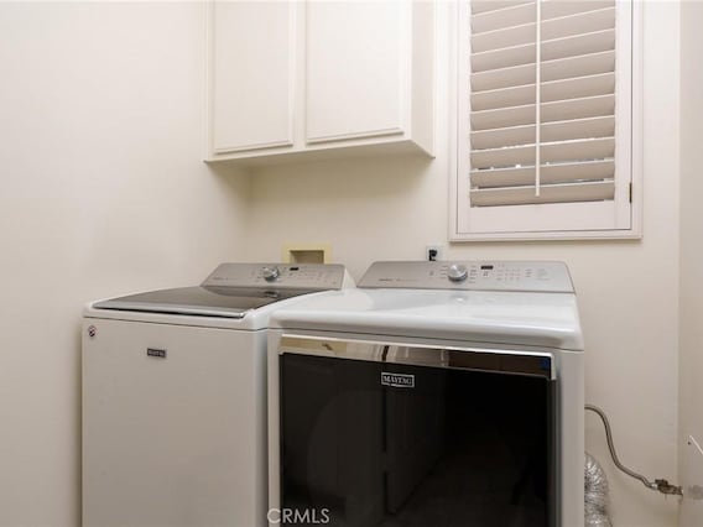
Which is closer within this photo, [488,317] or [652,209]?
[488,317]

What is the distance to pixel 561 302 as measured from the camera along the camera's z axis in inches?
45.2

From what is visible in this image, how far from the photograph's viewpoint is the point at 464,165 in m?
1.68

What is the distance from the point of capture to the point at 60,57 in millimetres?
1274

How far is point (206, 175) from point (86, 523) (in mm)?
1235

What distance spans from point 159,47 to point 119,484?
1.41 metres

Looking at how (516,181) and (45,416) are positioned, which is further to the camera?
(516,181)

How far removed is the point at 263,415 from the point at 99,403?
1.75ft

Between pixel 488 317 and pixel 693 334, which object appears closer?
pixel 488 317

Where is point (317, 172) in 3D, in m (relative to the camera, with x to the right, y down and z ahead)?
(-0.15, -0.40, 1.96)

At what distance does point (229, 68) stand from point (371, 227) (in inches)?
32.6

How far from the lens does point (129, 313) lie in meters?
1.25

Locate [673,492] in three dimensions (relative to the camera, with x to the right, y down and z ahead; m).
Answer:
(1.01, 0.72, 1.36)

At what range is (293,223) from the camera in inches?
79.1

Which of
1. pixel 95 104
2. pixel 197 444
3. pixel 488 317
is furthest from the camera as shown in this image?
pixel 95 104

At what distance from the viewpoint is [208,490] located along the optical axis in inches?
44.6

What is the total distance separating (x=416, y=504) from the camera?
0.95 metres

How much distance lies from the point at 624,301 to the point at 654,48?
84cm

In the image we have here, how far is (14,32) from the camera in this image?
117 cm

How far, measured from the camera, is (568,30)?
152 centimetres

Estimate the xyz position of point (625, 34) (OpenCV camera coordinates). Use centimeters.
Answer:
(92, -77, 146)

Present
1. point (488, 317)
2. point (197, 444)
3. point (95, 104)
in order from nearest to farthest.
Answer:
point (488, 317) → point (197, 444) → point (95, 104)

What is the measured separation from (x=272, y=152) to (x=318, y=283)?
55cm
